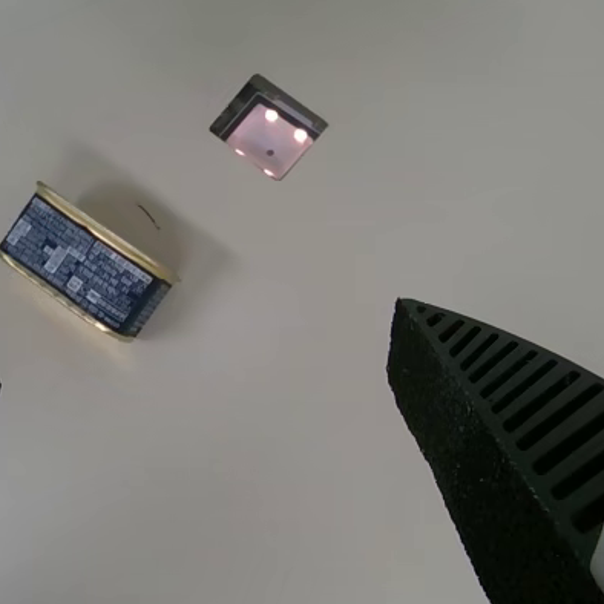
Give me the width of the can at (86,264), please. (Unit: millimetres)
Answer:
48 mm.
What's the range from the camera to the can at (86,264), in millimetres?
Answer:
339 mm.
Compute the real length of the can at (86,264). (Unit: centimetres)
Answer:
9.5 cm.
